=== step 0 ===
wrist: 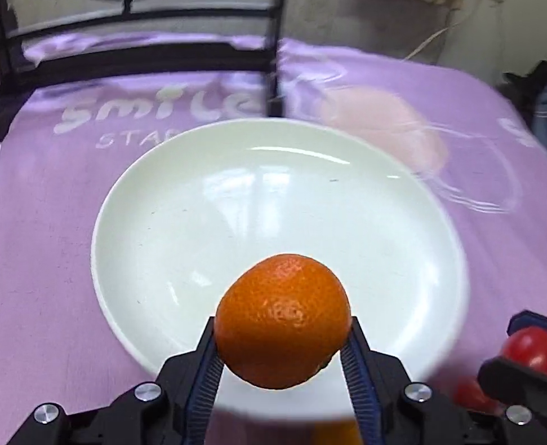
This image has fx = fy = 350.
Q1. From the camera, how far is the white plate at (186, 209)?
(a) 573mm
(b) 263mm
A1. b

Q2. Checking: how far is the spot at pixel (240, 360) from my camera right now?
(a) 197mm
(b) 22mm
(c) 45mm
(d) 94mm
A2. d

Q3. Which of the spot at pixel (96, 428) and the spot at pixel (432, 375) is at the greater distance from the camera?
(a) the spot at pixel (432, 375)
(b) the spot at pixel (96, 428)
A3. a

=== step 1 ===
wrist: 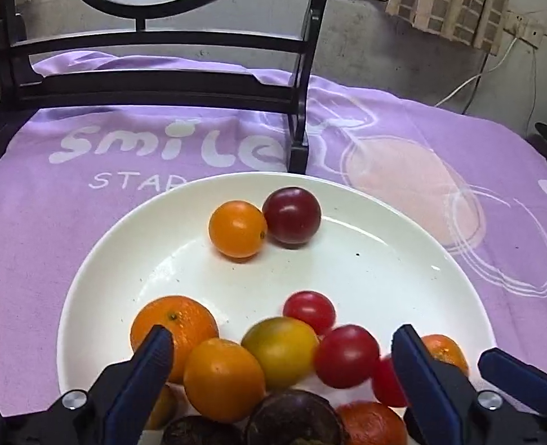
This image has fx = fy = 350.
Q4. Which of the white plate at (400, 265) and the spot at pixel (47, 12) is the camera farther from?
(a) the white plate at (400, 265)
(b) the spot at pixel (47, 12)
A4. b

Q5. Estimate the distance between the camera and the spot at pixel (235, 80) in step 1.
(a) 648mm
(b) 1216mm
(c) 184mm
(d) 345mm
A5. d

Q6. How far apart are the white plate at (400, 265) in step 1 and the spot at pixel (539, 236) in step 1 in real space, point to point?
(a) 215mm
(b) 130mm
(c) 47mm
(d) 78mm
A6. a

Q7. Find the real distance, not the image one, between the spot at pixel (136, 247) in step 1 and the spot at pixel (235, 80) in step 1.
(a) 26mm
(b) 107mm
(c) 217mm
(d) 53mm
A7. c

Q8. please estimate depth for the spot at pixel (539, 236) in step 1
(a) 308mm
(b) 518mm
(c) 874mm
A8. a

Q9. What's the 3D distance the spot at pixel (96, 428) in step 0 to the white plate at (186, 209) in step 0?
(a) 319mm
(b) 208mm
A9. b

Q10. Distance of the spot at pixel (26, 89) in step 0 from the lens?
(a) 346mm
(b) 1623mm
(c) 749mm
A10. a

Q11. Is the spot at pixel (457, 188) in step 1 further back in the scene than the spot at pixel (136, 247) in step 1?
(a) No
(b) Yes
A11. b

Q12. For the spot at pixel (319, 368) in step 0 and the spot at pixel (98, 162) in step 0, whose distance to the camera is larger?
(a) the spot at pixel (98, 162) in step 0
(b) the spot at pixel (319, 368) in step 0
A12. a

